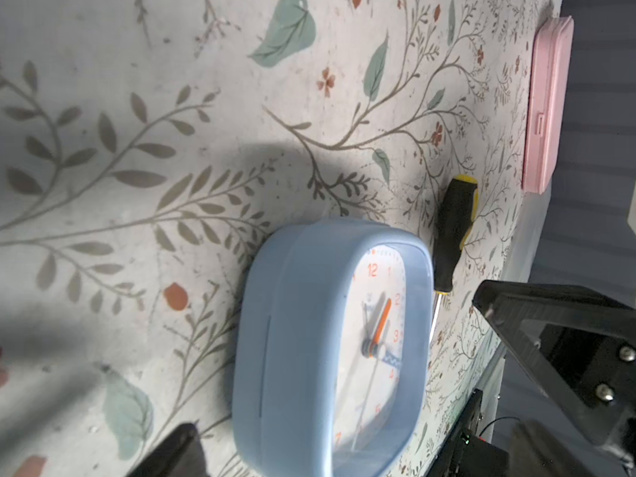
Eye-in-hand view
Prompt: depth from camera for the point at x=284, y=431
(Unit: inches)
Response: 4.7 inches

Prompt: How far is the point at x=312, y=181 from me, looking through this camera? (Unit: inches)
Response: 6.1 inches

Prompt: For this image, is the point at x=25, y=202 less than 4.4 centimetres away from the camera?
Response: no

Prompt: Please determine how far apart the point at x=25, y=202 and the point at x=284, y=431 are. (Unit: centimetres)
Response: 8.7 centimetres

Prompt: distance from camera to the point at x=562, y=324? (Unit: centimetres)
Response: 18.0 centimetres

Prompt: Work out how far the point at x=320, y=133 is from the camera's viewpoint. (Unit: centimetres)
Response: 15.3 centimetres

